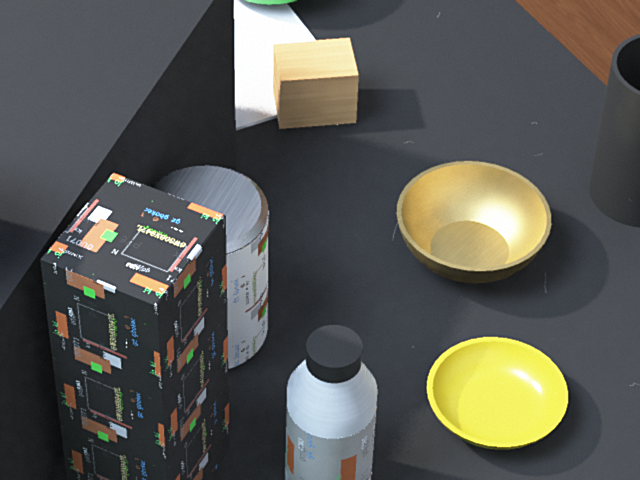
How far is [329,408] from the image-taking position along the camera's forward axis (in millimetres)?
988

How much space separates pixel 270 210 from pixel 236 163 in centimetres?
5.0

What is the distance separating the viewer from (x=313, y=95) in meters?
1.25

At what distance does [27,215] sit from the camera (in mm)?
972

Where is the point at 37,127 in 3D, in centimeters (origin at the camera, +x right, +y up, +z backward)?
(-15.6, 6.2, -101.9)

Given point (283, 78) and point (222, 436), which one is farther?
point (283, 78)

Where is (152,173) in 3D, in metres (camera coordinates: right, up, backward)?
(-0.098, 0.039, -1.084)

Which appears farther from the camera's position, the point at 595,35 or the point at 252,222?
the point at 595,35

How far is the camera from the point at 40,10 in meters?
1.09

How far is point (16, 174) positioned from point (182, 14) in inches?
6.31

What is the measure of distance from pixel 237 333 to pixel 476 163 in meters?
0.21

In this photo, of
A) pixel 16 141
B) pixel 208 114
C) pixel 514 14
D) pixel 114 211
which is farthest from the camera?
pixel 514 14

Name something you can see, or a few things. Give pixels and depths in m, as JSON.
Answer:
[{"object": "block", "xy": [315, 83], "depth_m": 1.245}, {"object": "box", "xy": [140, 336], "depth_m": 0.921}]

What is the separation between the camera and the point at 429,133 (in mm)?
1275

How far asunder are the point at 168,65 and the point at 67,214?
5.05 inches

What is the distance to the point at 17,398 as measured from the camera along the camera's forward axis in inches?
38.66

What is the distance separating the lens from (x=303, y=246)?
3.926 feet

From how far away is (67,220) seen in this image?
97.8 centimetres
